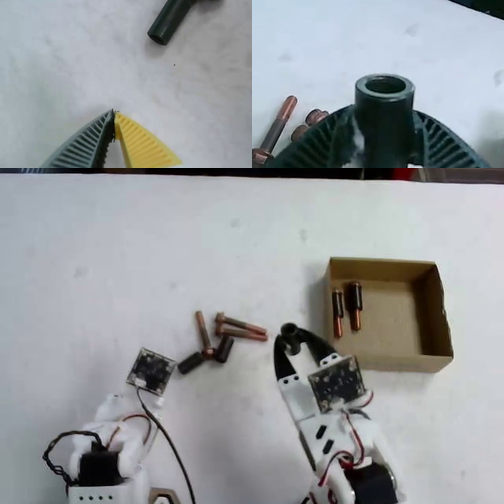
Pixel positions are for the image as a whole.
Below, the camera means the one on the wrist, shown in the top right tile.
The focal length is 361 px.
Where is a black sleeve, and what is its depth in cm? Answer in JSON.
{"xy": [382, 132], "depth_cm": 11.9}
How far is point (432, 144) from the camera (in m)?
0.11
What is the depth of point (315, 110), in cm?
31.8
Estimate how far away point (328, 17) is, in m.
0.45
